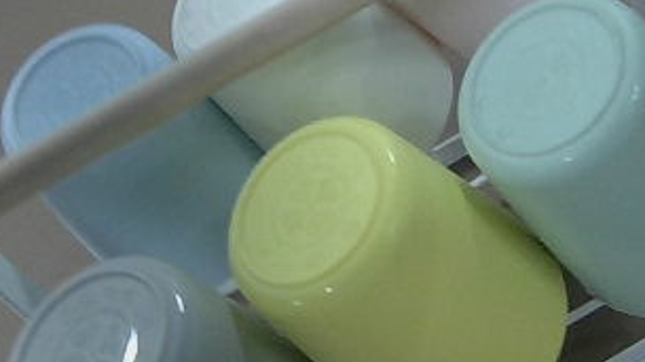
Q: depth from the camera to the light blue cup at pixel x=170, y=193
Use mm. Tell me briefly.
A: 317 mm or so.
